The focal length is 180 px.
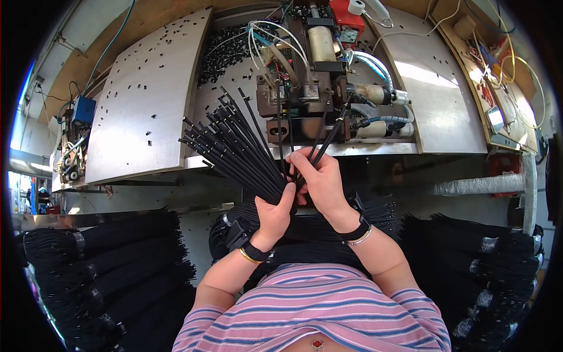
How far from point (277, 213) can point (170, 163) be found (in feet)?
0.81

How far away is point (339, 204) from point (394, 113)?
1.126ft

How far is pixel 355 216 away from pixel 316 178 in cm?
9.7

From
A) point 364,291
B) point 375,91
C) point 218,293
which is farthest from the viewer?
point 218,293

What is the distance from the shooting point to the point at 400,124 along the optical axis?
0.25 m

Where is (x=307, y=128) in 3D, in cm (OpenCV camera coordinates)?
(3.4, -8.0, 27.0)

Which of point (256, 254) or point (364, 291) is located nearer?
point (364, 291)

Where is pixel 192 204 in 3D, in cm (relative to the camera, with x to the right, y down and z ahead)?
(-60.0, 16.0, 104.0)

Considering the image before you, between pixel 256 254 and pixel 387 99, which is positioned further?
pixel 256 254

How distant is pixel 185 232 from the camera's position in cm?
105.1

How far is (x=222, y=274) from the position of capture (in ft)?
1.04

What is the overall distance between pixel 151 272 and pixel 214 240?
32.3cm

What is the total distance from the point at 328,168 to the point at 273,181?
8.6cm

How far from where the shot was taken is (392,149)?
1.072 ft

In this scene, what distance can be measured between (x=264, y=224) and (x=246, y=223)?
41 millimetres

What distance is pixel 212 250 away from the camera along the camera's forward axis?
0.58 m

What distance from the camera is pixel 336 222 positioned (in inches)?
11.22

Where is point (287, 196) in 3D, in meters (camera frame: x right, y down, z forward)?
(0.002, 0.026, 0.288)

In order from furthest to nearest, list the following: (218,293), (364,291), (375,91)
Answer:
1. (218,293)
2. (375,91)
3. (364,291)

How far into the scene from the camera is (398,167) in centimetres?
94.6

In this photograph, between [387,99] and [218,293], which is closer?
[387,99]

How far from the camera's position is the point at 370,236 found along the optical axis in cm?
28.6

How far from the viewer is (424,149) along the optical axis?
1.000 ft
